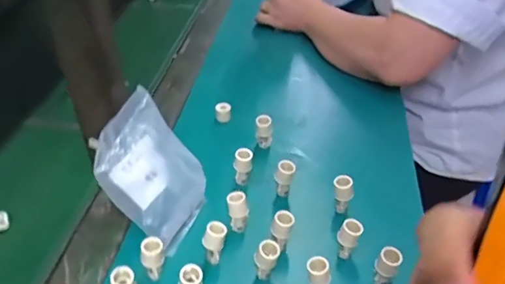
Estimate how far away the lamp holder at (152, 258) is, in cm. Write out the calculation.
Endpoints: (152, 236), (152, 280)
True size ≈ 4.1 cm
Apparent size = 280 − 236 = 44 px
Focal length ≈ 470 px
Distance = focal length × true size ÷ apparent size = 470 × 4.1 ÷ 44 = 43.8 cm
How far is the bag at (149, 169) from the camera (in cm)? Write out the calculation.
Endpoints: (107, 123), (197, 214)
True size ≈ 13.1 cm
Apparent size = √((197 − 107)² + (214 − 123)²) = 128 px
Distance = focal length × true size ÷ apparent size = 470 × 13.1 ÷ 128 = 48.1 cm
